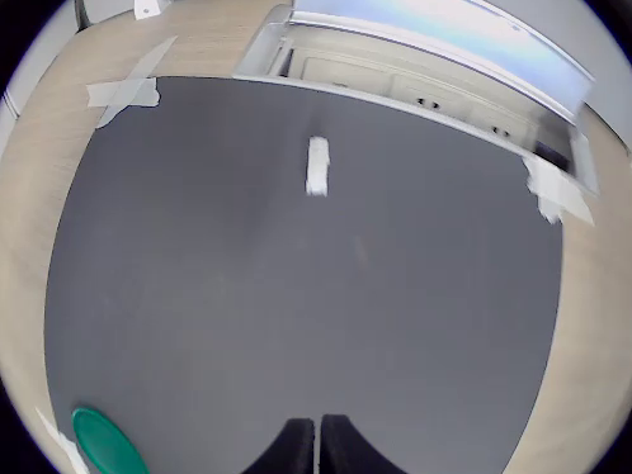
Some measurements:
From where the camera is, is the green lid at pixel [111, 449] the more distant one compared to point [99, 77]? Write 1 for yes and 0 for no. Answer: 0
From where the camera is, is point [340, 5] the more distant one compared to the tiny white terminal at pixel [319, 166]? Write 1 for yes and 0 for no. Answer: 1
From where the camera is, is point [330, 100] the more distant one compared to point [222, 402]? Write 1 for yes and 0 for no. Answer: 1
From where the camera is, is point [232, 172] the more distant one compared to point [177, 13]? Write 1 for yes and 0 for no. Answer: 0
